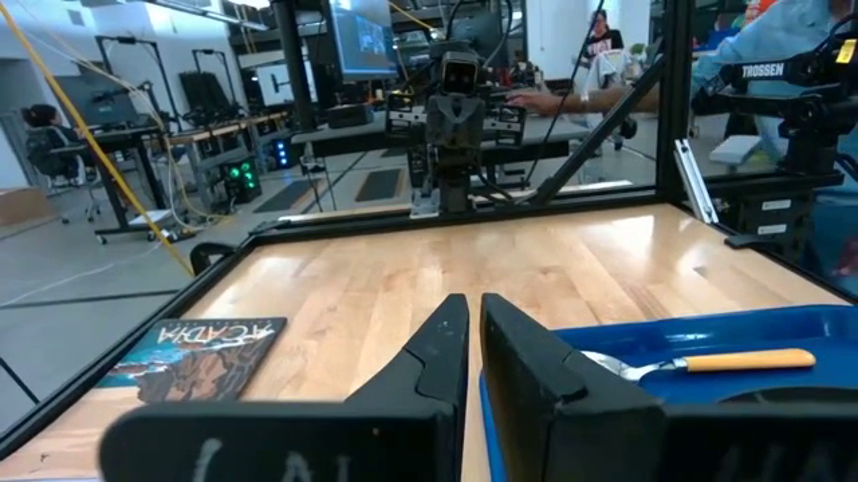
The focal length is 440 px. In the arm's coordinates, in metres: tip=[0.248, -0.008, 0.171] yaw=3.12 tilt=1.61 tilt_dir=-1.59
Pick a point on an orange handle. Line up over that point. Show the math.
Orange handle: at (772, 359)
Where the gripper would land: below the picture
Offset right in the picture ≈ 0.238 m
Offset up in the picture ≈ 0.200 m
Picture right, in the arm's axes = (cos(yaw), sin(yaw)) = (cos(3.12), sin(3.12)) = (-1.000, 0.022)
Picture up, in the arm's axes = (-sin(yaw), cos(yaw)) = (-0.022, -1.000)
Move = offset right × picture right + offset up × picture up = 0.238 × (-1.000, 0.022) + 0.200 × (-0.022, -1.000) = (-0.242, -0.195) m
Goal = tip + move = (0.248, -0.008) + (-0.242, -0.195) = (0.006, -0.203) m
Distance to move = √((-0.242)² + (-0.195)²) = 0.311 m
Lined up before moving (within 0.02 m)? 0.311 ≥ 0.02, so no
